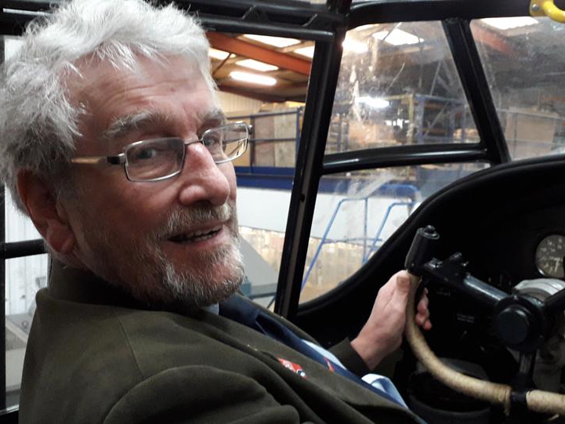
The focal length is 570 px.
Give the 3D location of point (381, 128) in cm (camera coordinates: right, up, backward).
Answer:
(34, 28, -197)

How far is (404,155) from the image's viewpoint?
1.97 meters

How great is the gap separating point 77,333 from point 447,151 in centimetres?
152

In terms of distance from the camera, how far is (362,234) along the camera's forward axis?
230 centimetres

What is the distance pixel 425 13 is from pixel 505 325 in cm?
88

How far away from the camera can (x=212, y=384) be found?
0.69m

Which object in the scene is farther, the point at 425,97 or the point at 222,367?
the point at 425,97

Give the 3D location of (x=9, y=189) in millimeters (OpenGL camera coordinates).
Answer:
(-466, 39, -970)

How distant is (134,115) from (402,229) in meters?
1.25

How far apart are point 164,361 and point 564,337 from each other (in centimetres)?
118

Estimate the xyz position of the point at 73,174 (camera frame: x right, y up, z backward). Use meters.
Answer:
(-0.32, 0.06, -0.87)

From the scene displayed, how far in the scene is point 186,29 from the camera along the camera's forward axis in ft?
3.18

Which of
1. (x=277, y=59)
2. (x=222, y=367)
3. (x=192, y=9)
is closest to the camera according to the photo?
(x=222, y=367)

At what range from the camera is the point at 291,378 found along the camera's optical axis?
0.82 metres

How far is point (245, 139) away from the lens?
3.51 feet

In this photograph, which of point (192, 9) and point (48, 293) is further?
point (192, 9)

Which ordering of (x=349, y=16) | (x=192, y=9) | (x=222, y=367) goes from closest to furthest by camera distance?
(x=222, y=367) → (x=192, y=9) → (x=349, y=16)

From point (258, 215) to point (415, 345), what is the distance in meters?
4.60

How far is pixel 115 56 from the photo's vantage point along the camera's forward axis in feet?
2.81

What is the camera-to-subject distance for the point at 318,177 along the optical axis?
6.09ft

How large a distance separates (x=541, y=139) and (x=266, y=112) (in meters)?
4.03

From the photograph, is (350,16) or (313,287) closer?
(350,16)

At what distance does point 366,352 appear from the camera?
1507 millimetres
